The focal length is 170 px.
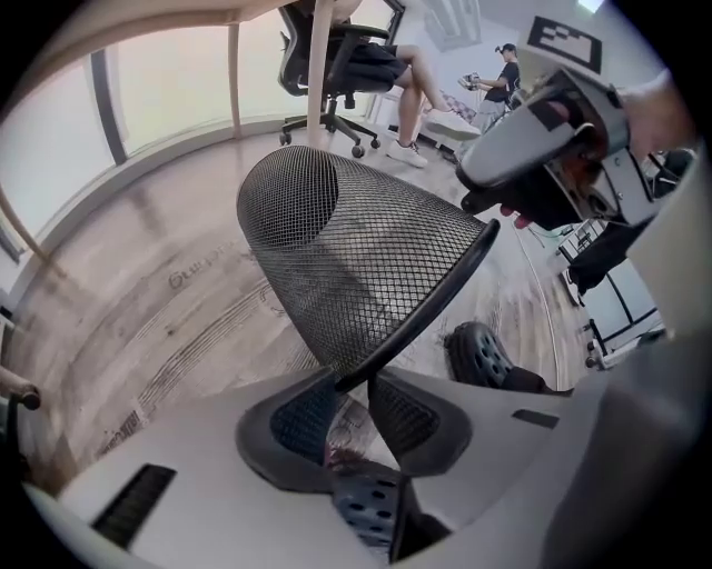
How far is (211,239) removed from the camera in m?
0.296

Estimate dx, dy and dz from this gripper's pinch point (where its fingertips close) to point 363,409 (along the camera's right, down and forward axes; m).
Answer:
(0.007, 0.124, 0.095)

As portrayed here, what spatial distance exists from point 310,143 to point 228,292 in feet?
1.918

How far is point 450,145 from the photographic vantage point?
2.078 m

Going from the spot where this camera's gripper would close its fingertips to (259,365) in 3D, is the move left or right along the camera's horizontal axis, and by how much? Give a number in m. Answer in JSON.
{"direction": "left", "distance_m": 0.140}

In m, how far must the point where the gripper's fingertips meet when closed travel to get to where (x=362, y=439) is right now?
0.177

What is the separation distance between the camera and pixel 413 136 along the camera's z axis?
0.806 meters

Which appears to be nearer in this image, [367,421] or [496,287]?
[367,421]

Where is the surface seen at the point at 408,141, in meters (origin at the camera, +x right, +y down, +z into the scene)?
(0.352, -0.895, 0.828)

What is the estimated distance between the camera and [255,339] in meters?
0.224

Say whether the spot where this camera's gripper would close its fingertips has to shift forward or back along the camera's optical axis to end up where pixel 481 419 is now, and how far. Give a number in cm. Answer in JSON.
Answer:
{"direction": "back", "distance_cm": 6.7}

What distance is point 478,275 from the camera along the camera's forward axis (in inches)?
17.41

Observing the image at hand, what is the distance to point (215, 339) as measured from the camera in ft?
0.675

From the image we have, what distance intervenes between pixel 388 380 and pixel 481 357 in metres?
0.245

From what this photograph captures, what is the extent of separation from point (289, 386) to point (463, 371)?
29.9 centimetres

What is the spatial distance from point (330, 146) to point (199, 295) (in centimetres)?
101.6

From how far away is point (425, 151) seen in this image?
5.015 ft

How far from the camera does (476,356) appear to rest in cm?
22.9

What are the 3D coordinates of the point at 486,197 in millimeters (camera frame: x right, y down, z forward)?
(93, -61, 90)

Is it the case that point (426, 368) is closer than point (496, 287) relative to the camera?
Yes

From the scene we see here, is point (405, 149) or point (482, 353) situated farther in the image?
point (405, 149)

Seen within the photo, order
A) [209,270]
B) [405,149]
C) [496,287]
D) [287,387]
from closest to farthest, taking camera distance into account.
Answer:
[287,387]
[209,270]
[496,287]
[405,149]

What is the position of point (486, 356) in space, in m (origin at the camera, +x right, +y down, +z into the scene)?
(0.222, 0.119, 0.221)

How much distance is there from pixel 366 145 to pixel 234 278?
4.142ft

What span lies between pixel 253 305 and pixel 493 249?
84.2cm

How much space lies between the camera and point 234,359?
0.201m

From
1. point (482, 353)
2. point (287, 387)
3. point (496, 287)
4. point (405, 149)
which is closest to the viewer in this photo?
point (287, 387)
